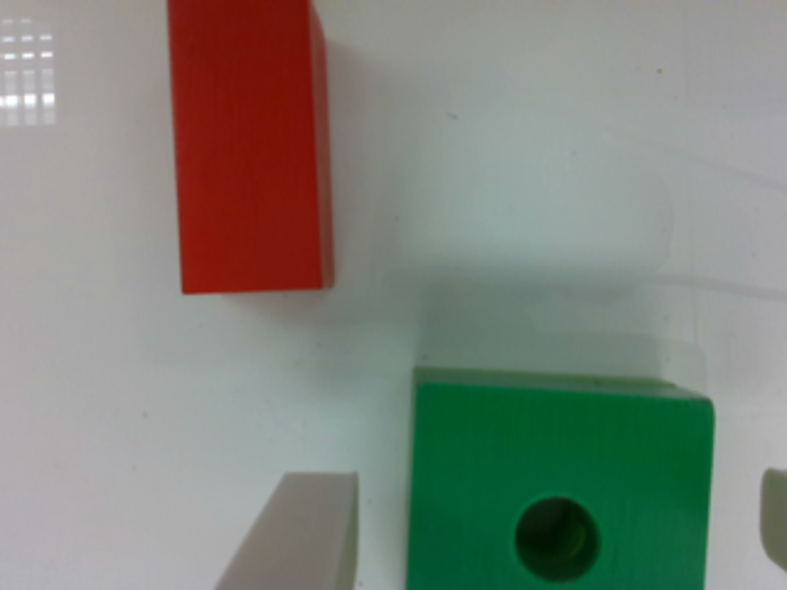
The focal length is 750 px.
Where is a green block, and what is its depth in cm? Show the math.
Location: (566, 483)
Opposite edges: (411, 478), (709, 488)
Size in the image = √((709 − 411)² + (488 − 478)²) = 298 px
Actual size ≈ 6.0 cm
Distance = focal length × actual size ÷ size in the image = 750 × 6.0 ÷ 298 = 15.1 cm
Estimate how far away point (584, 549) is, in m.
0.16
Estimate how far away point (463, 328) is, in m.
0.18
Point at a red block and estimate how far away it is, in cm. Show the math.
Location: (249, 82)
Opposite edges: (174, 148), (327, 141)
Size in the image = √((327 − 174)² + (148 − 141)²) = 153 px
Actual size ≈ 3.2 cm
Distance = focal length × actual size ÷ size in the image = 750 × 3.2 ÷ 153 = 15.7 cm
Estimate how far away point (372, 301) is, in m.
0.18
